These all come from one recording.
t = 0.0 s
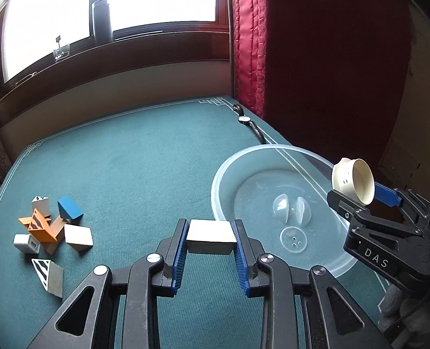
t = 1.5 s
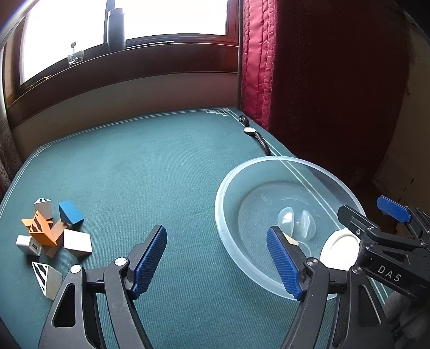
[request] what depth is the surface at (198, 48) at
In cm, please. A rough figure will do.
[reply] 45
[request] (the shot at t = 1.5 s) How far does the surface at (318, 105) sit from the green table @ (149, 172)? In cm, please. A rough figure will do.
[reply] 48
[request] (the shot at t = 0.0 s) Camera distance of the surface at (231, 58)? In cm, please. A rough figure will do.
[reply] 48
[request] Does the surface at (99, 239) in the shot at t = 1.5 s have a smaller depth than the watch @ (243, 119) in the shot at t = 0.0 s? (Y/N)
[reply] Y
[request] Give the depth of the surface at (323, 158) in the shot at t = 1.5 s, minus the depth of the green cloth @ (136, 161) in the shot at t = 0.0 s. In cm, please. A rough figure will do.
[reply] 25
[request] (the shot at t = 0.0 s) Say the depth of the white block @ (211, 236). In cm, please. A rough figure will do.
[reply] 10
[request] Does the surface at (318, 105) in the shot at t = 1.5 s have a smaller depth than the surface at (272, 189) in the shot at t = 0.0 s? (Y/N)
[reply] N
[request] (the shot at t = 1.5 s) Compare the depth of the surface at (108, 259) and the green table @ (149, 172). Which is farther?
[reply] green table @ (149, 172)
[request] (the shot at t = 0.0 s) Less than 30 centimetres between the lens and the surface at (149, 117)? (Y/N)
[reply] N
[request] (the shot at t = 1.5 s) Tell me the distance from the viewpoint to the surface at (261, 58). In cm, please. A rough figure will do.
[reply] 36
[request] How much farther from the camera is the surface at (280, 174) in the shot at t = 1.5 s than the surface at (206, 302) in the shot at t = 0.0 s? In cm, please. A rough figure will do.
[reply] 13
